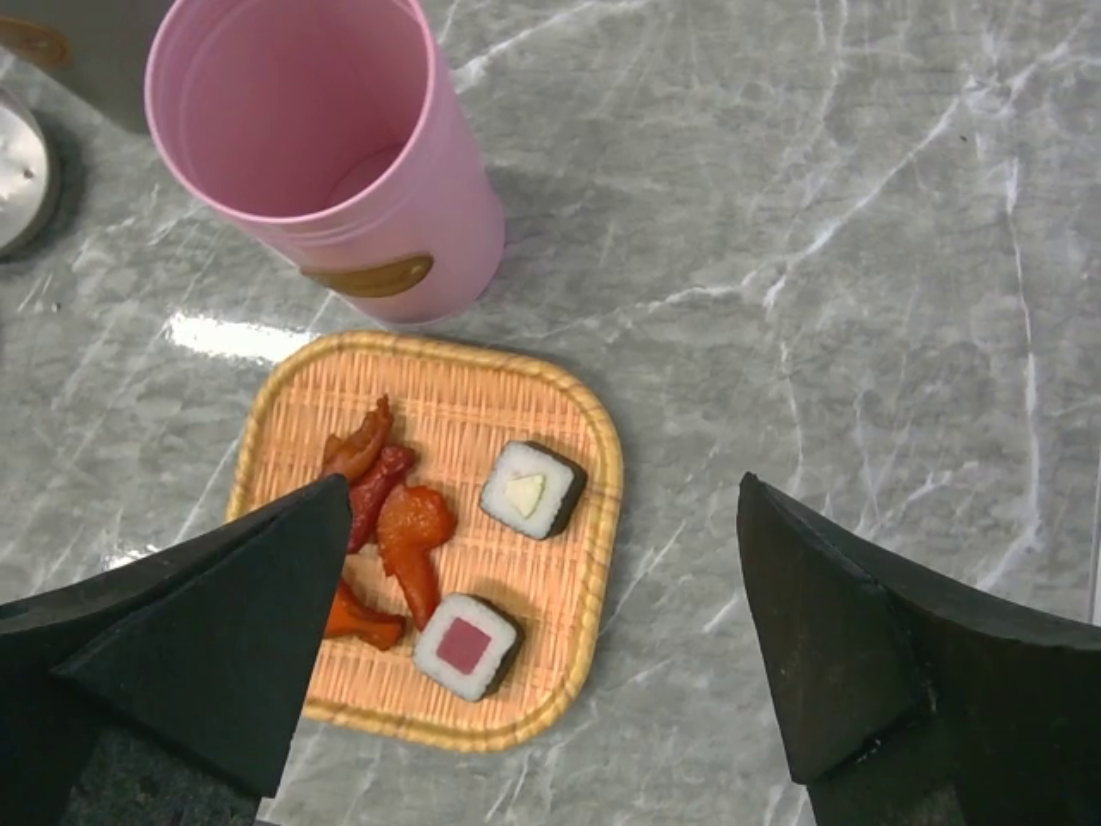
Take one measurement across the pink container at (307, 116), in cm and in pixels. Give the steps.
Actual span ≈ 12.1 cm
Edge pixels: (166, 161), (480, 161)
Span in pixels = 480 − 166 = 314 px
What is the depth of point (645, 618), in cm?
35.5
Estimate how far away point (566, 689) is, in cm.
32.9
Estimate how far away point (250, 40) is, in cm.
26.5
